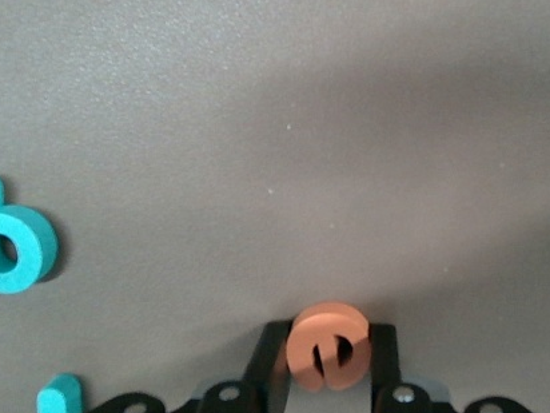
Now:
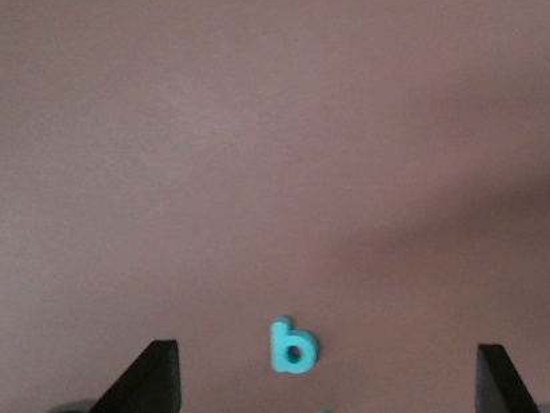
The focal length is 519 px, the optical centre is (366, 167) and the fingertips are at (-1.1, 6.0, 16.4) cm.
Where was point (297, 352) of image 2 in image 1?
[8, 249]
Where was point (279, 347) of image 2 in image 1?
out of view
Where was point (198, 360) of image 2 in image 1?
out of view
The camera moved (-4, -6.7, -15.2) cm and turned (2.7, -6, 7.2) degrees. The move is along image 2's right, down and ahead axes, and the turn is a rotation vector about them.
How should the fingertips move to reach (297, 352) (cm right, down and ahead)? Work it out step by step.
Same point in image 1: (8, 249)
Lens distortion: small
Without the rotation = (8, 249) rotated by (-2.7, 6, -7.2) degrees = (93, 307)
Parallax in x = 93 - 297 = -204 px
Pixels from centre = 93 - 366 = -273 px
Depth = (focal length * move right - pixels from centre * move ahead) / parallax = (519 * (-4) - (-273) * (-15.2)) / (-204) = (-2076 - 4149.6) / (-204) = -6225.6 / (-204) = 30.5 cm
Right of the camera = (x - centre x) * depth / focal length = (297 - 366) * 30.5 / 519 = -4.1 cm
Down from the camera = (y - centre y) * depth / focal length = (352 - 167) * 30.5 / 519 = 10.9 cm
Offset = (right, down, depth) - fingertips = (-4.1, 10.9, 30.5) - (-1.1, 6.0, 16.4) = (-3.0, 4.9, 14.1) cm
Is that point where the fingertips would close? no
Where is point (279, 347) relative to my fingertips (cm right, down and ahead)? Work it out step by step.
Same point in image 1: out of view, so can't triangulate
Depth by eye ≈ 30.1 cm
Right of the camera = (x - centre x) * depth / focal length = (279 - 366) * 30.1 / 519 = -5.0 cm
Down from the camera = (y - centre y) * depth / focal length = (347 - 167) * 30.1 / 519 = 10.4 cm
Offset = (right, down, depth) - fingertips = (-5.0, 10.4, 30.1) - (-1.1, 6.0, 16.4) = (-3.9, 4.4, 13.7) cm
Is that point where the fingertips would close? no
